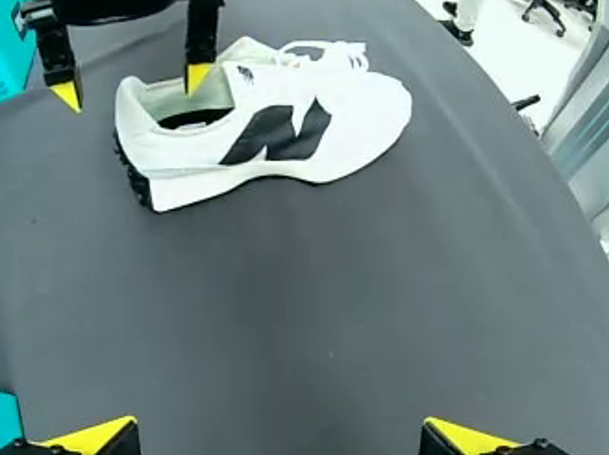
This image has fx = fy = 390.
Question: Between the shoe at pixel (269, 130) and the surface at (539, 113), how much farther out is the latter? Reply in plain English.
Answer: Estimated 143.0 cm.

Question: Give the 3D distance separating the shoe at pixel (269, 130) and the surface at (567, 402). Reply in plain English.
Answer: approx 38.2 cm

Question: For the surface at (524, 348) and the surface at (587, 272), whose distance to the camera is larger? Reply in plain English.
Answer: The surface at (587, 272), by depth.

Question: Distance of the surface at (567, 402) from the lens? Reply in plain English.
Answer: I'd say 29.6 cm.

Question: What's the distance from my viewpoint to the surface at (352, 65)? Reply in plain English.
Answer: Approximately 34.5 cm.

